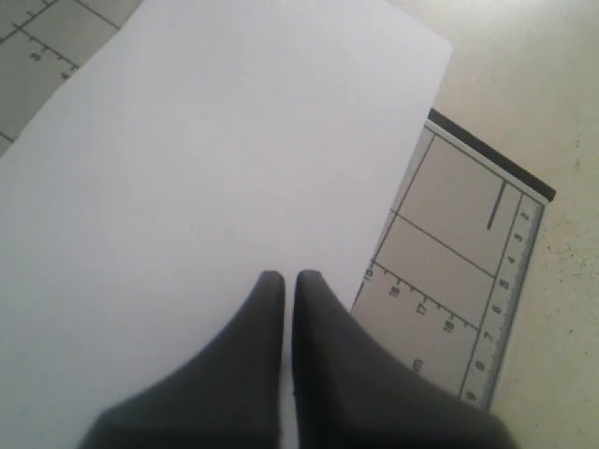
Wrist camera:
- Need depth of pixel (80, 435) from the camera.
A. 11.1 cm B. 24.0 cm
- A. 11.1 cm
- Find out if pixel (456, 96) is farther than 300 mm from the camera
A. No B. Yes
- A. No
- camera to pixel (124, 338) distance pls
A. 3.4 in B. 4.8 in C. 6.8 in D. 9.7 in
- B. 4.8 in
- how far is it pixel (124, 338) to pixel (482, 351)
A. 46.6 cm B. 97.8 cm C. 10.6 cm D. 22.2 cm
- C. 10.6 cm
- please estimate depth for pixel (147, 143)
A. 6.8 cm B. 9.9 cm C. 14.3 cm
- C. 14.3 cm
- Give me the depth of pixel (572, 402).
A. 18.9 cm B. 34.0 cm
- A. 18.9 cm
